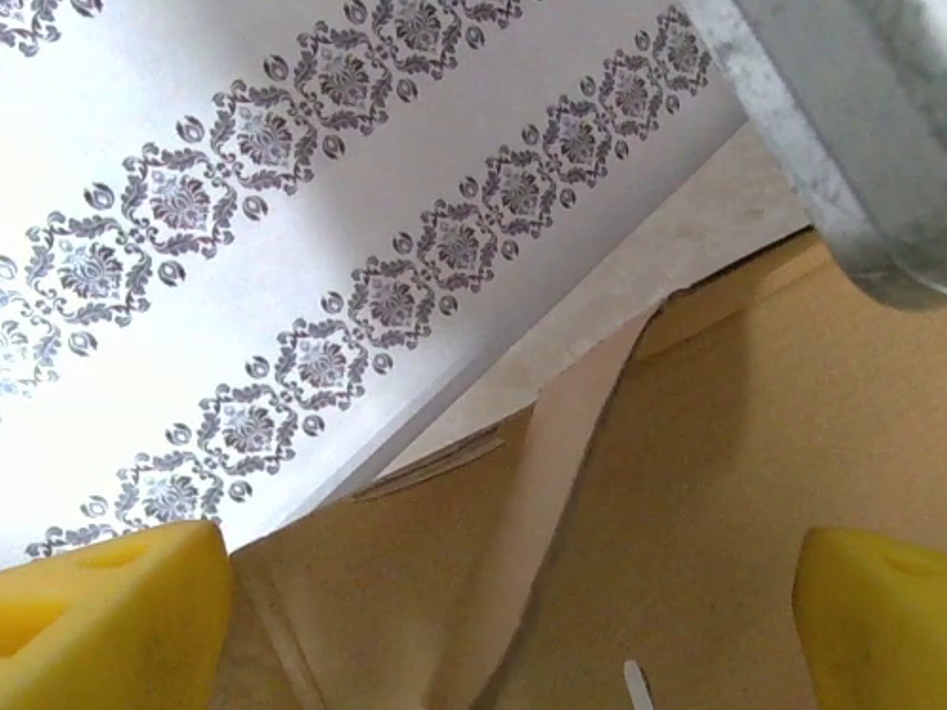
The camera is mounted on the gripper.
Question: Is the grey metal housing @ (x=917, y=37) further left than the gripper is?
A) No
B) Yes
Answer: A

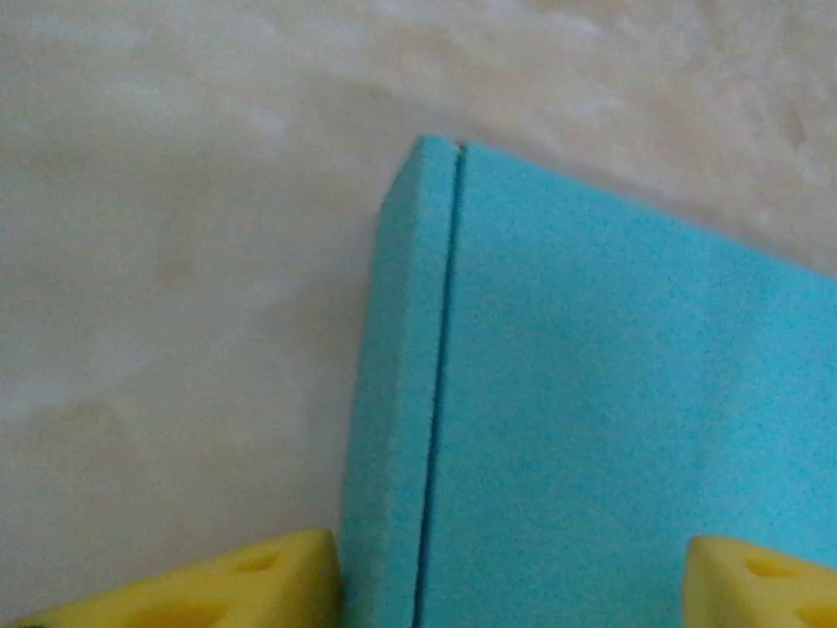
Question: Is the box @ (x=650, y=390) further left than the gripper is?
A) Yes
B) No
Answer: B

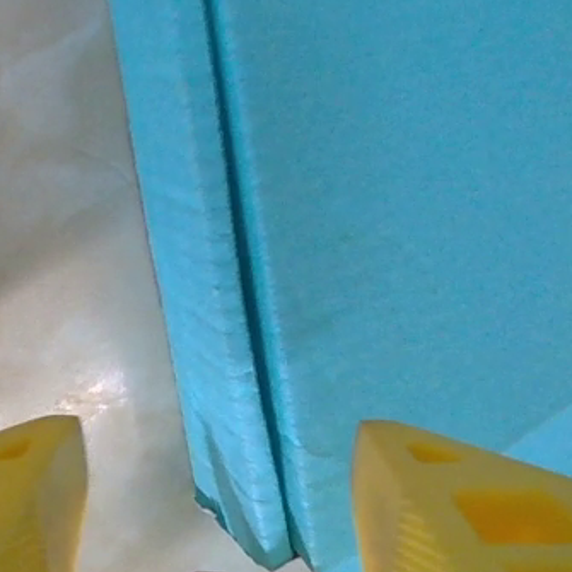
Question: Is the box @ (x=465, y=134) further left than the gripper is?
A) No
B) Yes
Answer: A

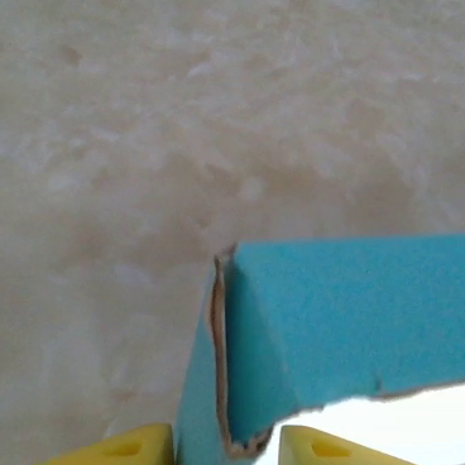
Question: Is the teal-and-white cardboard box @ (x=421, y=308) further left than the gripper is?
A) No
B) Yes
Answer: A

